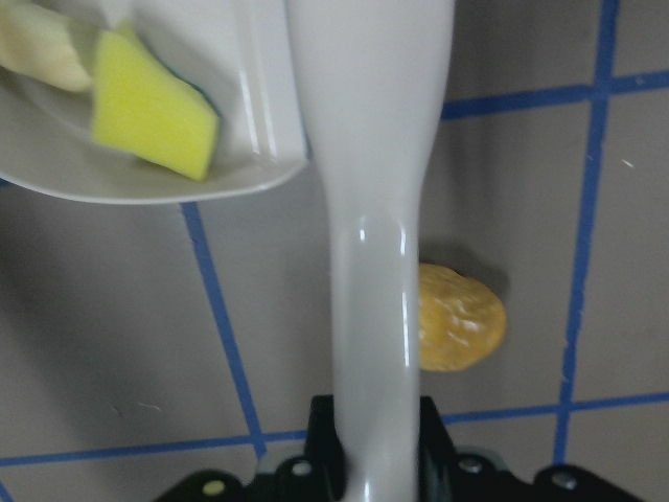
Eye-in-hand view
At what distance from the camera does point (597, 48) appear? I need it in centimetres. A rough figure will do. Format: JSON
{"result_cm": 25}
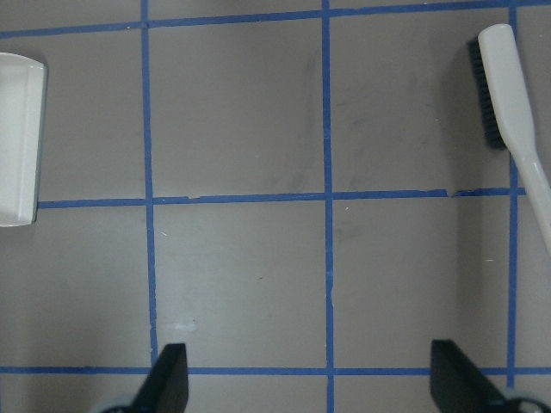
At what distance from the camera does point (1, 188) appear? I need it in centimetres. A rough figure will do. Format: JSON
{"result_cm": 55}
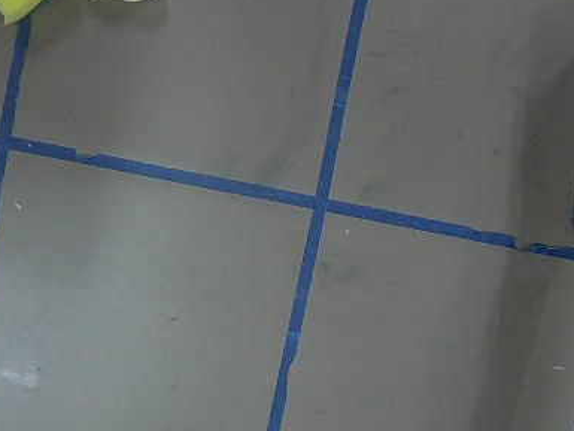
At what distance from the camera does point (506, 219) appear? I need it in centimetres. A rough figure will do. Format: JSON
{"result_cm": 53}
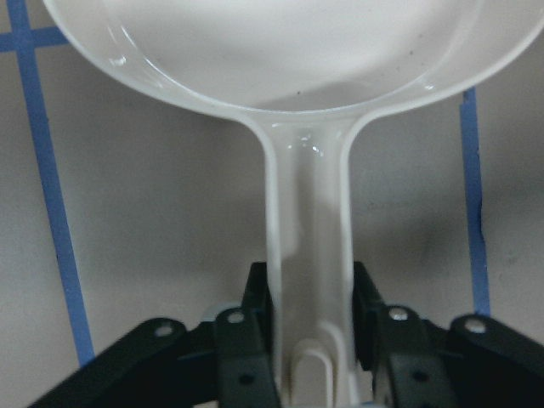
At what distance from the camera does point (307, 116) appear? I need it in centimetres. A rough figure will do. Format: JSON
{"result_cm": 16}
